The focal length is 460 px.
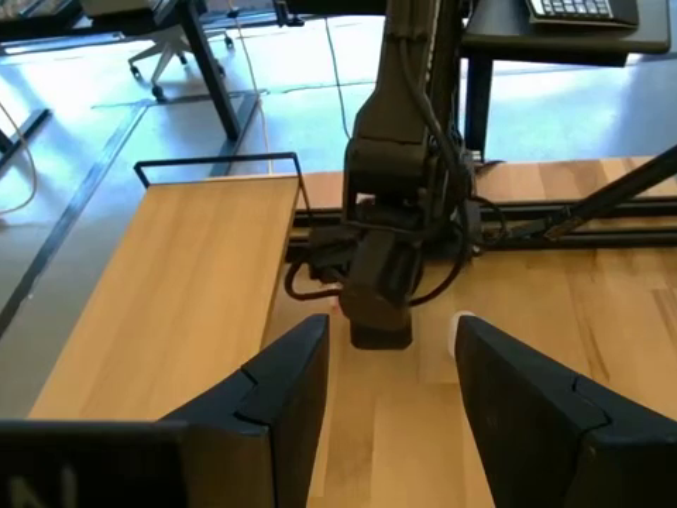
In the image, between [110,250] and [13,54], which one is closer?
[110,250]

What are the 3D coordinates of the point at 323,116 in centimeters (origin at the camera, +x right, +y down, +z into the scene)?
(-7.6, -71.5, 238.2)

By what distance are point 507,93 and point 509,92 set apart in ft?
0.069

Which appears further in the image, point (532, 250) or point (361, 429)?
point (532, 250)

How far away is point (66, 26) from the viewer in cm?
175.1

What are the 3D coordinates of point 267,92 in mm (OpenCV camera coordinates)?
(-405, -923, 2624)

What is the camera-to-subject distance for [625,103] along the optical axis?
6.937 ft

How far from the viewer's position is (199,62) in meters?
2.035

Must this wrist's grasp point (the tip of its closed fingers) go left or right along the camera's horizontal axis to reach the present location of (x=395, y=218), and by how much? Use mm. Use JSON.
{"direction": "right", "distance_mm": 34}

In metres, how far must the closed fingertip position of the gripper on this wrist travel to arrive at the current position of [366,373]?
0.439

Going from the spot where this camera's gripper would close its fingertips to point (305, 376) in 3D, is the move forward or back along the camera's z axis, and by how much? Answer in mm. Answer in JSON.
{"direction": "back", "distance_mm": 33}

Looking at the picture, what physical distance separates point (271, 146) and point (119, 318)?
1.938 meters

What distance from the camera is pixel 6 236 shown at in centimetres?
217.5

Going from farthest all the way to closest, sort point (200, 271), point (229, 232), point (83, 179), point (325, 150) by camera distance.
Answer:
1. point (83, 179)
2. point (325, 150)
3. point (229, 232)
4. point (200, 271)

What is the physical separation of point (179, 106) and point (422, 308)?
2.529m

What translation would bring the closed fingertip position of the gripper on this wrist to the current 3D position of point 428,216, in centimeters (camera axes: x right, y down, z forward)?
(6.1, -5.1, 26.8)

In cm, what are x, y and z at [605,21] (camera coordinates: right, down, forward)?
(47.8, -41.5, 79.6)

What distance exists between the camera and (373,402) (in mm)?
507

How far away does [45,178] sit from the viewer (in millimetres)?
2441

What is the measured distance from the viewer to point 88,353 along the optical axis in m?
0.434

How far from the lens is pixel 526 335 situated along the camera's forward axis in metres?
0.527

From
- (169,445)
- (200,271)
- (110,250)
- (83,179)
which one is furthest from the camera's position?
(83,179)

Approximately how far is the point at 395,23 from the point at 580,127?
2.039 metres

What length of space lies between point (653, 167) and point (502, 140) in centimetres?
169.5

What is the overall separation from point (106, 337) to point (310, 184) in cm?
40.9

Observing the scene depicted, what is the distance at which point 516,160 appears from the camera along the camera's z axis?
197.6 cm

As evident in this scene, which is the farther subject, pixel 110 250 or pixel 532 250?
pixel 110 250
